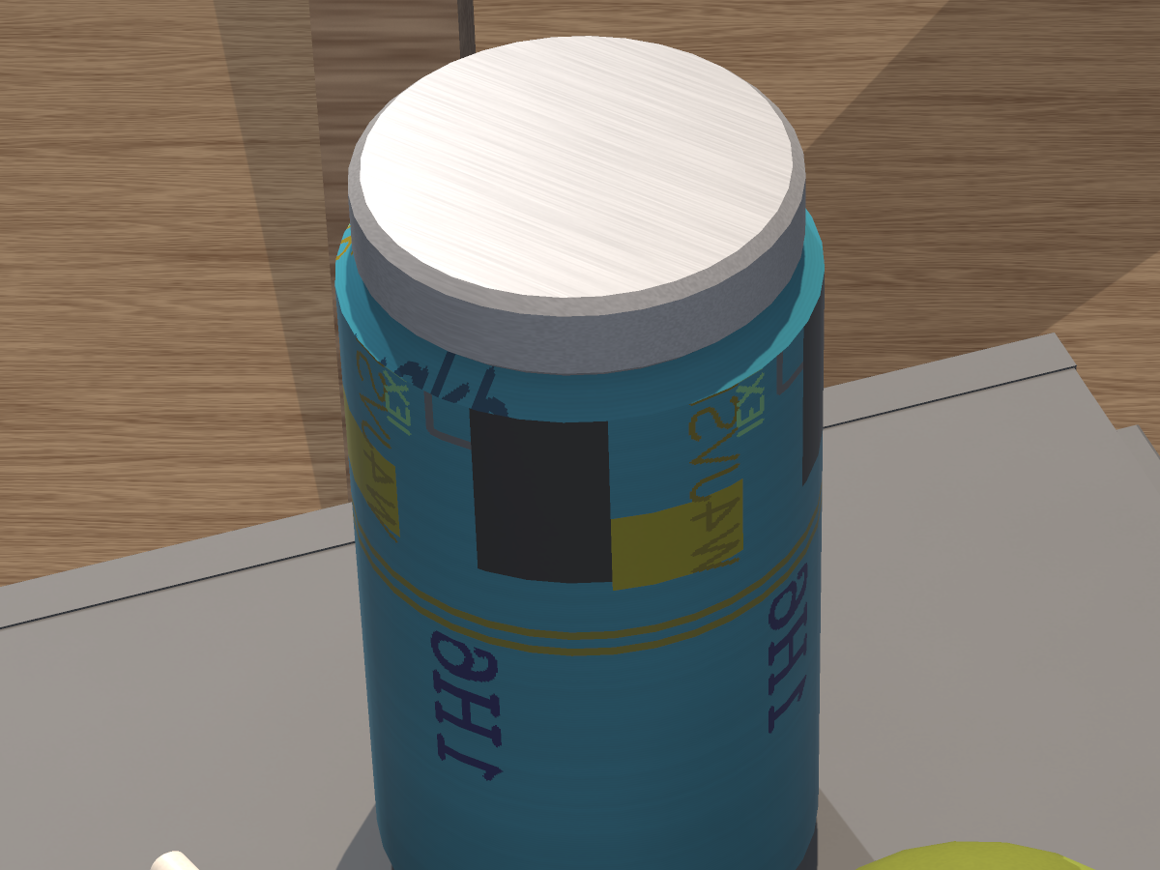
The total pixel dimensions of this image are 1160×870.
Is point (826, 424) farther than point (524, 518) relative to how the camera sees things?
Yes

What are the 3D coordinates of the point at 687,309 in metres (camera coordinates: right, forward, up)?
(0.016, 0.672, 0.019)

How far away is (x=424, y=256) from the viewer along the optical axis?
0.676 metres

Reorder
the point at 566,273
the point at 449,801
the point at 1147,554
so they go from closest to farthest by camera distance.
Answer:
the point at 566,273 < the point at 449,801 < the point at 1147,554

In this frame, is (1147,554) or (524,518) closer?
(524,518)

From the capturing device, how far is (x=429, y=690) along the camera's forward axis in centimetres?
72.7

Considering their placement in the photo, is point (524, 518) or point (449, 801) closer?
point (524, 518)

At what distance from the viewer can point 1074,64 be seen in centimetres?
318.9

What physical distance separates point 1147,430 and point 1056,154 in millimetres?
297

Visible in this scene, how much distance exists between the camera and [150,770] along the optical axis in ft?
2.624

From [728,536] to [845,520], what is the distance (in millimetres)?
147

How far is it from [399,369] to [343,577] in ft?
0.511

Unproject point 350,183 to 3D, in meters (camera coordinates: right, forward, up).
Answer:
(-0.035, 0.693, 0.039)

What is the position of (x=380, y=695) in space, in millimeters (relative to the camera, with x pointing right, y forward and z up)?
(-33, 745, -43)

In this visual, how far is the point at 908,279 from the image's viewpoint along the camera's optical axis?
300.8 centimetres

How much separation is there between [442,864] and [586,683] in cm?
5.7

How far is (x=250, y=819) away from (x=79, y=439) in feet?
6.997

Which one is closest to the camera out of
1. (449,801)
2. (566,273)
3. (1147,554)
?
(566,273)

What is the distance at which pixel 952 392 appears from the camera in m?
0.873

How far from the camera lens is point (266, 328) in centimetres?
298.7

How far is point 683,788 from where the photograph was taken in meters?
0.732

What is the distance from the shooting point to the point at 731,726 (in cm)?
72.9

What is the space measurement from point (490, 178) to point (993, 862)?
12.9cm
